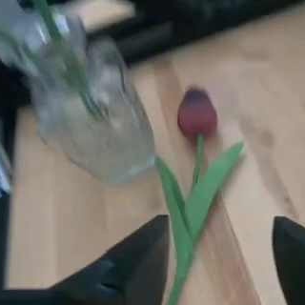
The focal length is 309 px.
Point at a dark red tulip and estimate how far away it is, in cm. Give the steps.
Position in the image: (196, 113)
Edges: (185, 93), (205, 137)
Apparent size = sqrt((205 - 185)^2 + (137 - 93)^2) = 48 px
Actual size: about 4.3 cm
Distance from the camera = focal length * actual size / apparent size = 309 * 4.3 / 48 = 27.7 cm
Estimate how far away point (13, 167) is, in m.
0.311
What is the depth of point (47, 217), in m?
0.269
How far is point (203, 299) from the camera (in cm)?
20.5
